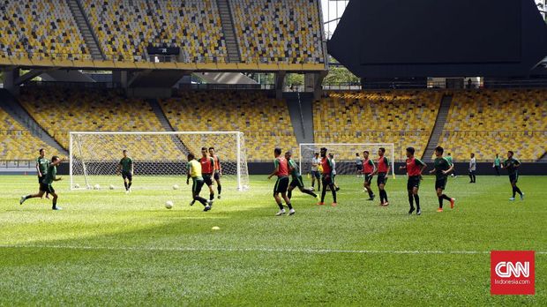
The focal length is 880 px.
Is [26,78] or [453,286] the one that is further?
[26,78]

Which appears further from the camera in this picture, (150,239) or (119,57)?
(119,57)

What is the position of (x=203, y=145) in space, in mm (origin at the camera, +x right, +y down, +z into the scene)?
(-5159, -616, 64750)

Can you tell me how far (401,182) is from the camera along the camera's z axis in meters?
51.0

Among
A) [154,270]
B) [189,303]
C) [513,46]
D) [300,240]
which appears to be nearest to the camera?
[189,303]

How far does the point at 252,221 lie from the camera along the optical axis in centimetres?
2255

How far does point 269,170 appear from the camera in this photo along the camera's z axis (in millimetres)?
61812

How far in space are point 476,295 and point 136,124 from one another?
188ft

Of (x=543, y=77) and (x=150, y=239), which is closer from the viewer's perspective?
(x=150, y=239)

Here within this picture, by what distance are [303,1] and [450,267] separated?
59.5 meters

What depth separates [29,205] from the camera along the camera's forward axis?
28531 mm

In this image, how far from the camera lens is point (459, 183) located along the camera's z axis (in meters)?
48.2

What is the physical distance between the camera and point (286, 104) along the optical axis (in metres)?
71.7

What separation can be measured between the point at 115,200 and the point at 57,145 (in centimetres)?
3195

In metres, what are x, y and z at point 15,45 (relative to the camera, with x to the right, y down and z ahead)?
(-18.83, -7.89, 64.25)

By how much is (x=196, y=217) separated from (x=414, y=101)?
4890cm

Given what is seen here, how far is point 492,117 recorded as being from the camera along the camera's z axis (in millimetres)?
68125

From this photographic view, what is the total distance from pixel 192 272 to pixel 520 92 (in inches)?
2422

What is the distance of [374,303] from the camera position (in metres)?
10.9

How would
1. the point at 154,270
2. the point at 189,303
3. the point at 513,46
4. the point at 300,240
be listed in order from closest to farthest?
the point at 189,303
the point at 154,270
the point at 300,240
the point at 513,46

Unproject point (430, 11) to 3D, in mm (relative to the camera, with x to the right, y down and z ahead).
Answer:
(11443, -10353, 63969)

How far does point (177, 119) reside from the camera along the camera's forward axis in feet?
224

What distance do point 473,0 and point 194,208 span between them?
137 ft
